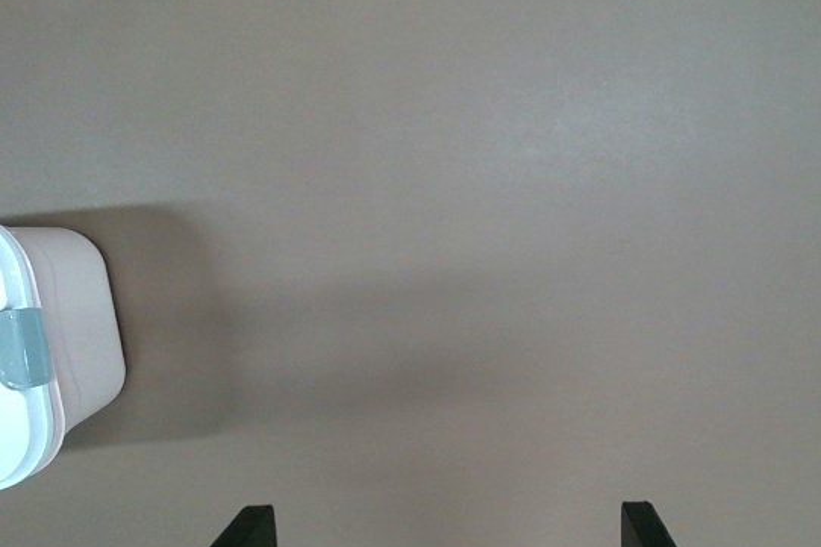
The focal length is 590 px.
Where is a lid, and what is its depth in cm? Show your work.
Pixel: (24, 350)
Endpoints: (27, 264), (27, 476)
Span in pixels = 476 - 264 = 212 px
Real span ≈ 18.7 cm
Distance from the camera = focal length · real span / span in pixels = 590 · 18.7 / 212 = 52.0 cm
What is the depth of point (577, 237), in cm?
60.1
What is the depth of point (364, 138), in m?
0.59
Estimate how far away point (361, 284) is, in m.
0.62
